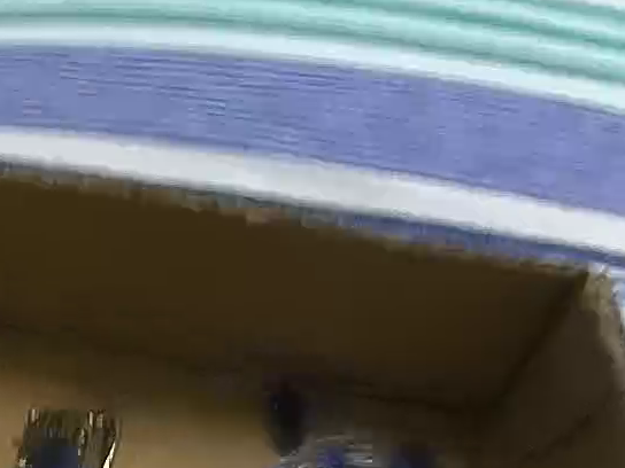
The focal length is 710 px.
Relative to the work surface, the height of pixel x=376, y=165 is 0 millimetres.
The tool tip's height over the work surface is 73 millimetres.
